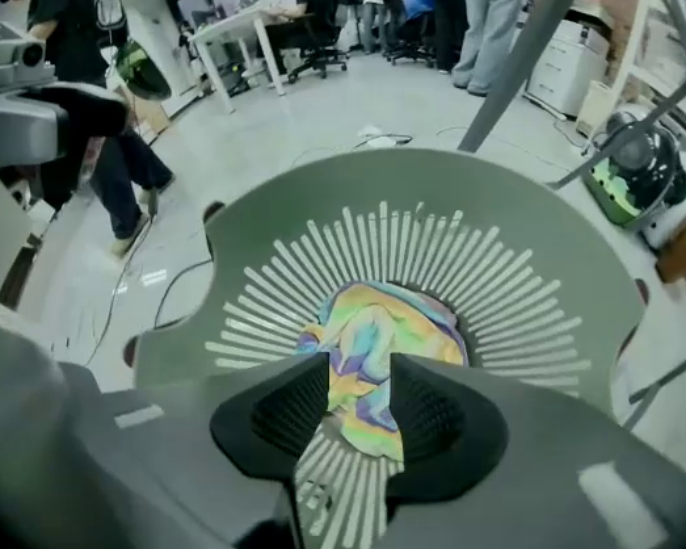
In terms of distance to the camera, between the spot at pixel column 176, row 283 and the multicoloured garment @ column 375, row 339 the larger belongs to the spot at pixel column 176, row 283.
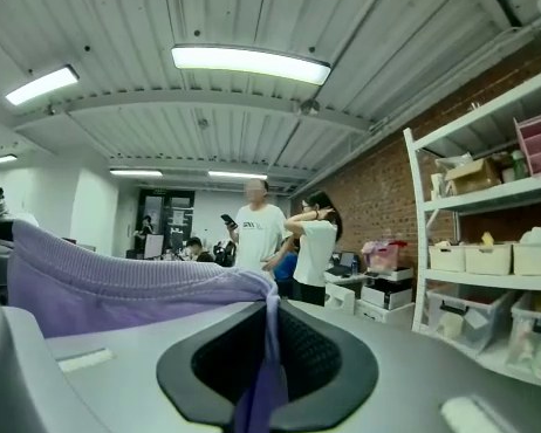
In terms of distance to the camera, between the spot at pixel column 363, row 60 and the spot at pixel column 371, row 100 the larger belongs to the spot at pixel column 371, row 100.
